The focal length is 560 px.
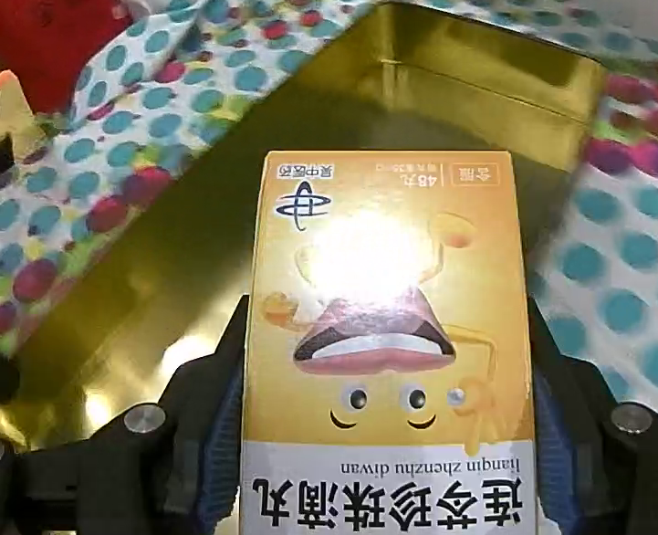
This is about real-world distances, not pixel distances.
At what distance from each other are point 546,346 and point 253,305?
5.3cm

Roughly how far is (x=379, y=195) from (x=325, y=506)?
57 mm

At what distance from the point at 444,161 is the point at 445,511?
0.213ft

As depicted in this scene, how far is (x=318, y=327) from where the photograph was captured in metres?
0.098

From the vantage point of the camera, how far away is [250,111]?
0.876 ft

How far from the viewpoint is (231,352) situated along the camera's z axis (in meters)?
0.099

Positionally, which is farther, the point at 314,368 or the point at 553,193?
the point at 553,193

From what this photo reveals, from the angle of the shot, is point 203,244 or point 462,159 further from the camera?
point 203,244

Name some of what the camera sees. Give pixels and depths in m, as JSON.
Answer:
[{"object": "yellow medicine box", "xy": [390, 351], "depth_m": 0.095}, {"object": "gold tin", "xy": [481, 87], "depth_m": 0.330}]

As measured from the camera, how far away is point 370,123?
32.4 centimetres

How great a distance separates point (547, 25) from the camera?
377mm

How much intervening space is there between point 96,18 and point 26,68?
8.1cm

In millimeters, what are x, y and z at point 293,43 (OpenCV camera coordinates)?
(-29, -164, 393)

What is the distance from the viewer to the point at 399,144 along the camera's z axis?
1.025 feet

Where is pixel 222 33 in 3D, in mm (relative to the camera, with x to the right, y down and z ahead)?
(-92, -189, 429)

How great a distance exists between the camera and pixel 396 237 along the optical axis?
102 mm

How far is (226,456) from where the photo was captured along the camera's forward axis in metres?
0.086

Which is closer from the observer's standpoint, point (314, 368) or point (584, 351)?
point (314, 368)
